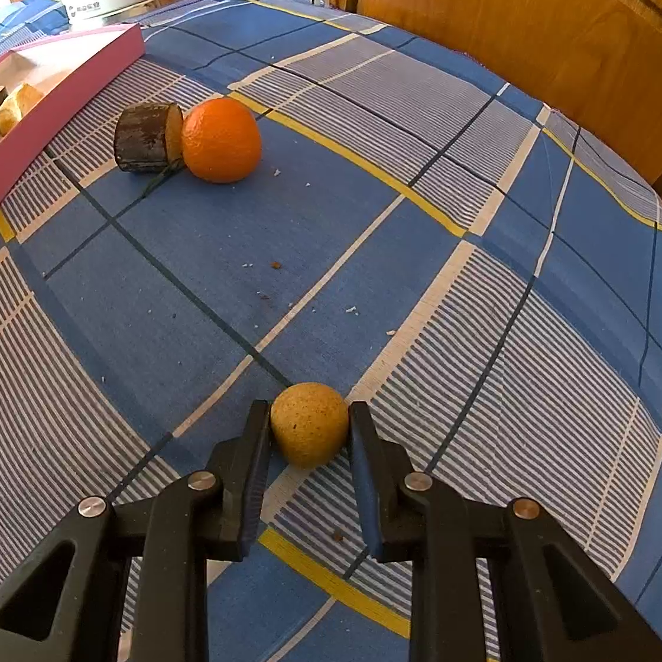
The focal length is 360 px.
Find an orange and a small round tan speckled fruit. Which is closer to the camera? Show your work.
Orange: at (219, 133), depth ~ 14.0 cm
Small round tan speckled fruit: at (308, 415), depth ~ 10.8 cm
Compare the depths: 10.8 < 14.0
Closer to the camera: small round tan speckled fruit
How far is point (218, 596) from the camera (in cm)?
9.3
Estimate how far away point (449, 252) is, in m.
0.159
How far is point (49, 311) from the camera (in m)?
0.130
